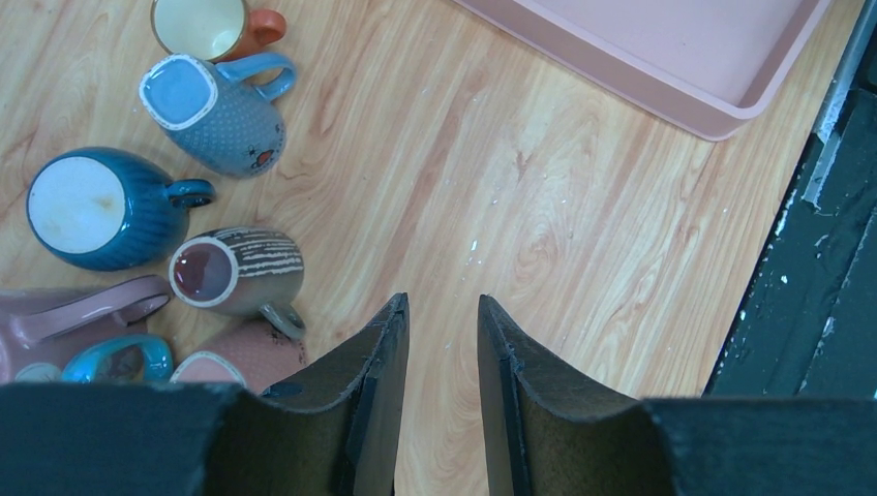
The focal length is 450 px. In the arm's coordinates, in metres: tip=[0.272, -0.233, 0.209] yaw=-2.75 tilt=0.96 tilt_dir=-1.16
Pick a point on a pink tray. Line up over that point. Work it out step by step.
Pink tray: pixel (692, 56)
Spot straight below the gripper: (450, 292)
Offset right in the image ≈ 0.187 m
Offset up in the image ≈ 0.185 m
Image right, in the arm's axes = (cos(yaw), sin(yaw)) = (cos(-2.75), sin(-2.75)) = (-0.924, -0.382)
Image up, in the arm's axes = (-sin(yaw), cos(yaw)) = (0.382, -0.924)
Move = offset right × image right + offset up × image up = 0.187 × (-0.924, -0.382) + 0.185 × (0.382, -0.924) = (-0.102, -0.242) m
New position = tip + move = (0.272, -0.233) + (-0.102, -0.242) = (0.170, -0.475) m
Length of the move = √((-0.102)² + (-0.242)²) = 0.263 m
Lined up already (within 0.02 m)? 0.263 ≥ 0.02, so no
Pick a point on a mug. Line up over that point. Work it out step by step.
Mug: pixel (108, 206)
Spot straight below the gripper: (450, 292)
Offset right in the image ≈ -0.219 m
Offset up in the image ≈ 0.055 m
Image right, in the arm's axes = (cos(yaw), sin(yaw)) = (cos(-2.75), sin(-2.75)) = (-0.924, -0.382)
Image up, in the arm's axes = (-sin(yaw), cos(yaw)) = (0.382, -0.924)
Move = offset right × image right + offset up × image up = -0.219 × (-0.924, -0.382) + 0.055 × (0.382, -0.924) = (0.223, 0.033) m
New position = tip + move = (0.272, -0.233) + (0.223, 0.033) = (0.495, -0.200) m
Length of the move = √(0.223² + 0.033²) = 0.225 m
Lined up already (within 0.02 m)? 0.225 ≥ 0.02, so no
